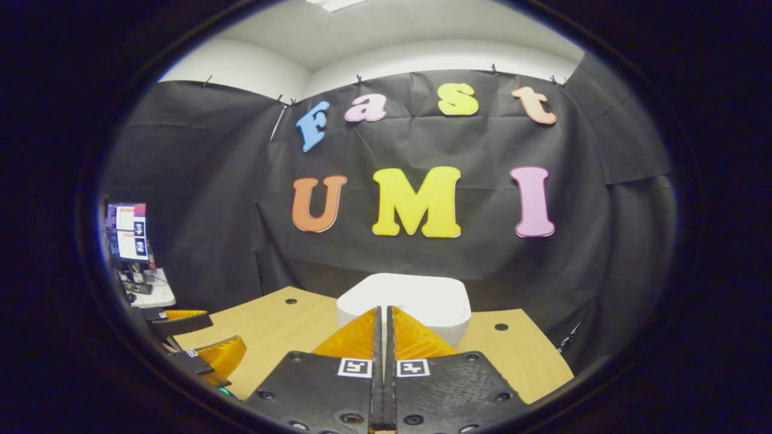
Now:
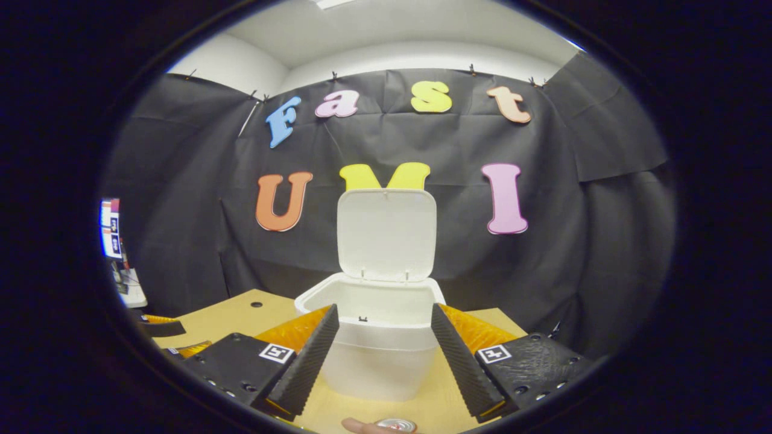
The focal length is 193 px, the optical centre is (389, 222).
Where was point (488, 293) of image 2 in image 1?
[512, 294]
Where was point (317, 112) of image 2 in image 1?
[347, 116]
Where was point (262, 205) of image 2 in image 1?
[298, 207]
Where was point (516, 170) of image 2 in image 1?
[544, 173]
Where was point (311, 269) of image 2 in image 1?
[347, 268]
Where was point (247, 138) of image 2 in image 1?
[279, 142]
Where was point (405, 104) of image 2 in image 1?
[433, 107]
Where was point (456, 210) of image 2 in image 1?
[486, 212]
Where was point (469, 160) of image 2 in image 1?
[498, 163]
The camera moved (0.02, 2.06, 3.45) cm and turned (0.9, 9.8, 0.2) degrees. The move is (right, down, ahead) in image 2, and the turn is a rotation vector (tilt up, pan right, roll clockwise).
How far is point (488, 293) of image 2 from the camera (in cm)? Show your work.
Match in image 1: (512, 294)
Lens distortion: too large to triangulate
Estimated depth ≈ 64.9 cm
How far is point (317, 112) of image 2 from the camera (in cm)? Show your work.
Match in image 1: (347, 116)
Lens distortion: too large to triangulate
Estimated depth ≈ 79.2 cm
